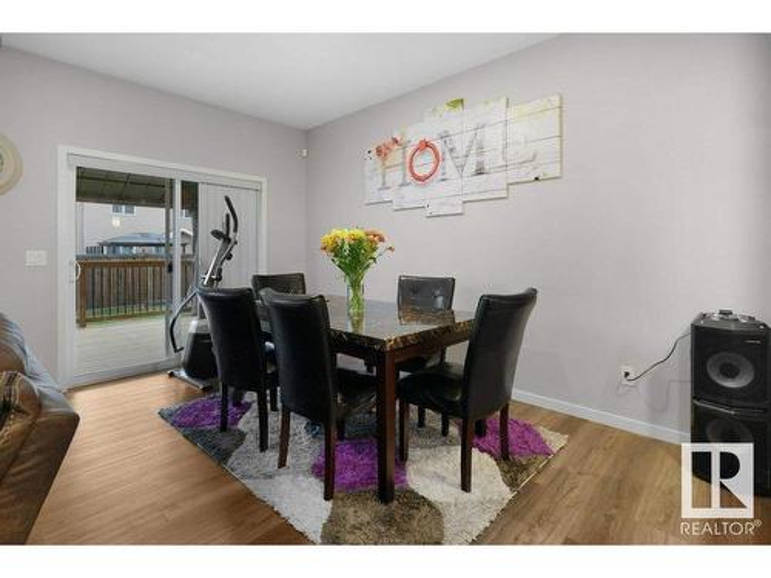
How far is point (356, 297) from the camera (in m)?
2.318
